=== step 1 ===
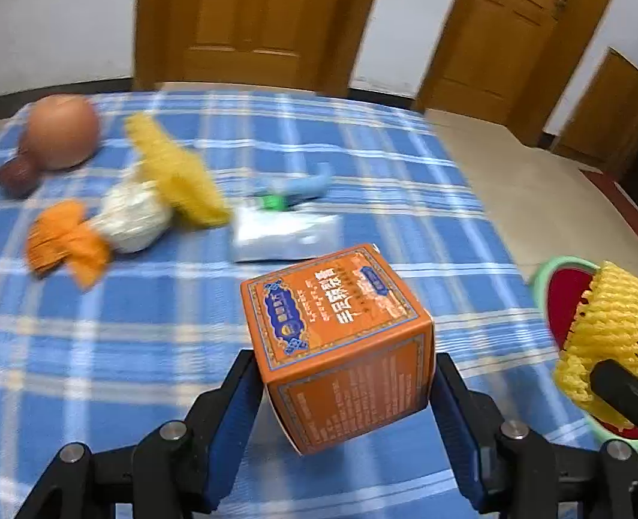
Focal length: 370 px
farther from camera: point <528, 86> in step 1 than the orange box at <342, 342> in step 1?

yes

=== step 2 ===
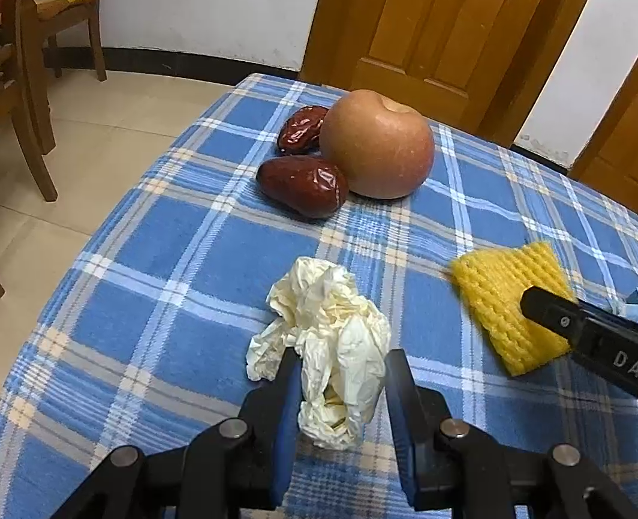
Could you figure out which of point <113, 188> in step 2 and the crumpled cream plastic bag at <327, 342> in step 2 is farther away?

point <113, 188> in step 2

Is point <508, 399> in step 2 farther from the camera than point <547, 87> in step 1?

no

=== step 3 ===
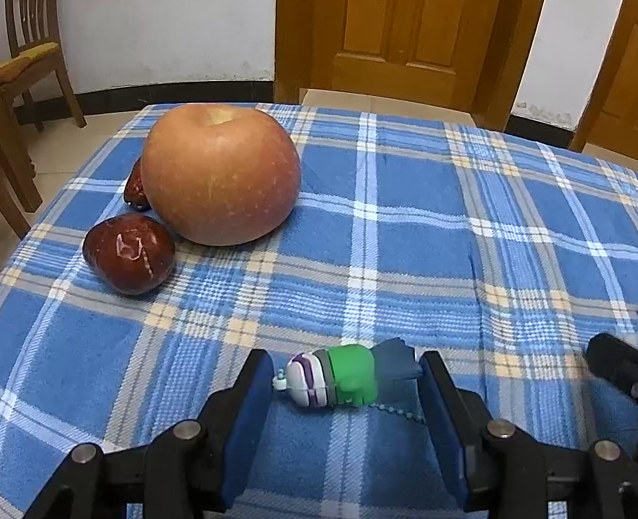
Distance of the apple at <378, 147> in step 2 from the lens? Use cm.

20 centimetres

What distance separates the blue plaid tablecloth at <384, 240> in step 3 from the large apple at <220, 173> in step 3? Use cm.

9 centimetres

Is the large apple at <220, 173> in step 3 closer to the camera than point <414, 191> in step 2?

yes

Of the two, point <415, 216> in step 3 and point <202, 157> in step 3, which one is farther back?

point <415, 216> in step 3

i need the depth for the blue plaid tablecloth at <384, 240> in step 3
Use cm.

18 centimetres

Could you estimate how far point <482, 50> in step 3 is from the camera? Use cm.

129 centimetres

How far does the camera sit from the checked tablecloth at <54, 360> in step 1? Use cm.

17 centimetres

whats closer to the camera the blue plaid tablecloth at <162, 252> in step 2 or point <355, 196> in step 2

the blue plaid tablecloth at <162, 252> in step 2

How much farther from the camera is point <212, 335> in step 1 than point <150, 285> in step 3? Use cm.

5 centimetres

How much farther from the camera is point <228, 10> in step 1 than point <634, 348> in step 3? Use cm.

126 centimetres

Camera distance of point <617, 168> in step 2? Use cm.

153 centimetres

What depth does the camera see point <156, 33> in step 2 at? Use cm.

130 centimetres

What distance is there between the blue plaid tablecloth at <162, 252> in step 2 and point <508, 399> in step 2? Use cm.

19 centimetres

